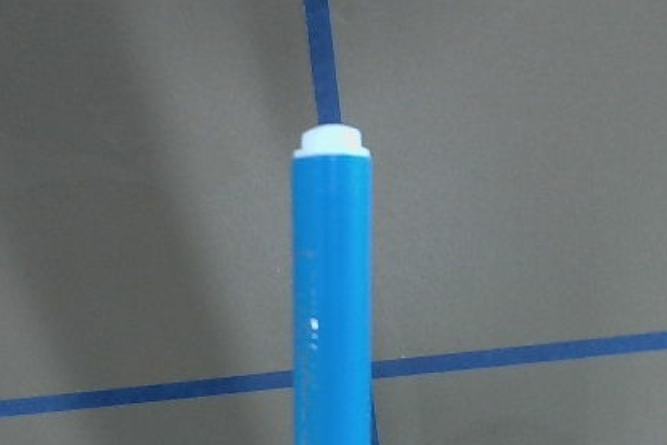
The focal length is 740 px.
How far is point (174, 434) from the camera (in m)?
0.385
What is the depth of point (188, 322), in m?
0.358
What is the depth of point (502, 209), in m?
0.328
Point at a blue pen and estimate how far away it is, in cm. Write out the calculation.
Location: (333, 159)
Edges: (294, 383), (368, 383)
Span in pixels = 368 − 294 = 74 px
Physical span ≈ 1.3 cm
Distance from the camera = focal length × physical span ÷ span in pixels = 740 × 1.3 ÷ 74 = 13.0 cm
